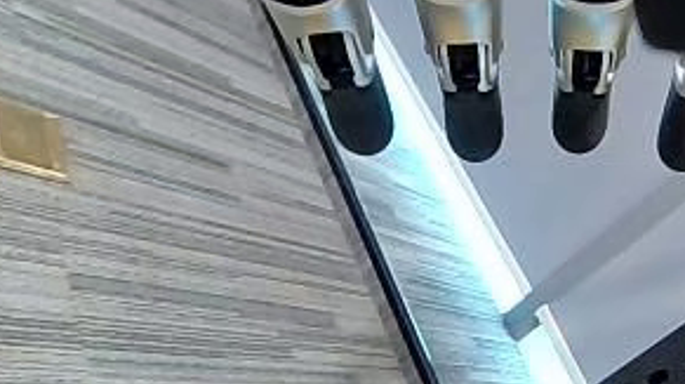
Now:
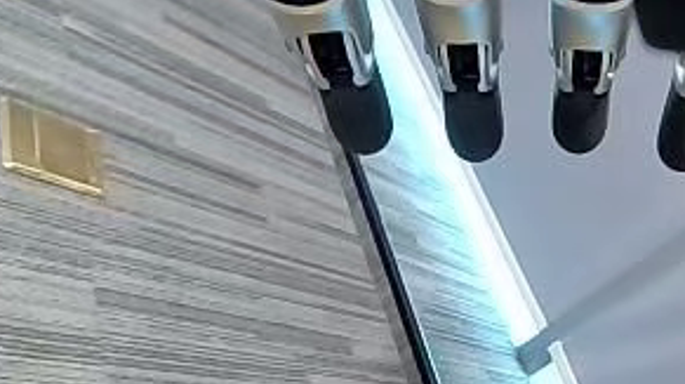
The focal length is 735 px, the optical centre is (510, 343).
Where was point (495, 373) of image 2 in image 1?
[483, 340]
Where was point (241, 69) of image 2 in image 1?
[201, 48]
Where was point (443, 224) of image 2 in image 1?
[420, 196]
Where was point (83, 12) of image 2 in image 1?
out of view
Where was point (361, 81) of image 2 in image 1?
on the gripper
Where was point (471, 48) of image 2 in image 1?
on the gripper
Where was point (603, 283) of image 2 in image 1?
[584, 242]
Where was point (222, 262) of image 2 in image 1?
[196, 242]
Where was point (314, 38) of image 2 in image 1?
on the gripper
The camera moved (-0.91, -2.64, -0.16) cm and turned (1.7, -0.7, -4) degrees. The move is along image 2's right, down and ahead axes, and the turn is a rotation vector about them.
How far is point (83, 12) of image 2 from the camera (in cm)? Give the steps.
Match in image 1: out of view, so can't triangulate
Depth ~ 105.1 cm
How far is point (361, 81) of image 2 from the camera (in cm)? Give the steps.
Match in image 1: it moves with the camera, so can't triangulate
Depth ~ 16.6 cm
